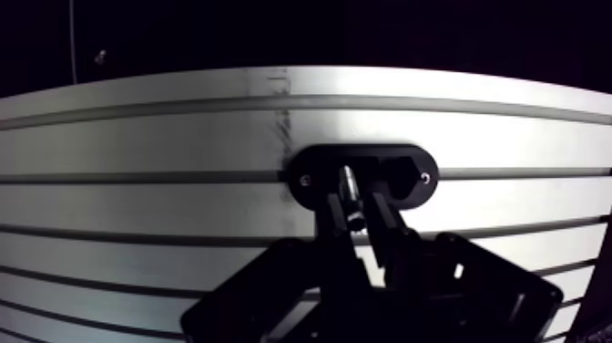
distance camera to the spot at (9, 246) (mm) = 261
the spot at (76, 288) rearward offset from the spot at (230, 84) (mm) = 48
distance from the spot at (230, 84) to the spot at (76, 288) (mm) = 238
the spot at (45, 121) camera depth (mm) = 233
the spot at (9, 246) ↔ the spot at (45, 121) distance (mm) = 145
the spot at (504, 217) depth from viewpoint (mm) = 247
